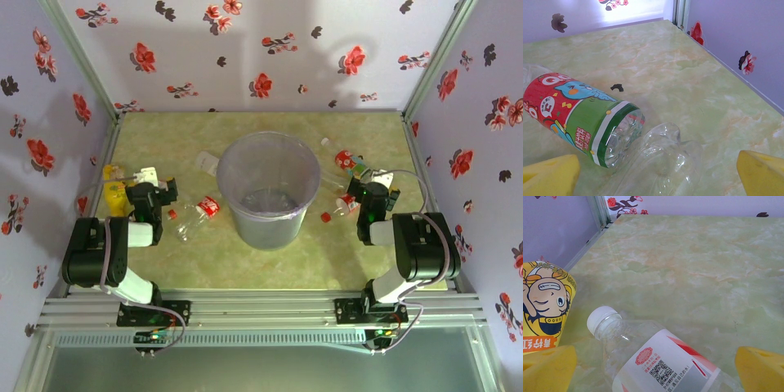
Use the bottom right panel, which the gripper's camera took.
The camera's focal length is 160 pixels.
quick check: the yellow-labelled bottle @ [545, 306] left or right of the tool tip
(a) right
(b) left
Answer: b
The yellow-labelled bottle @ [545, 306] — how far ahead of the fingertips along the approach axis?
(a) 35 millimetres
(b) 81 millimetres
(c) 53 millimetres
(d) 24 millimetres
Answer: c
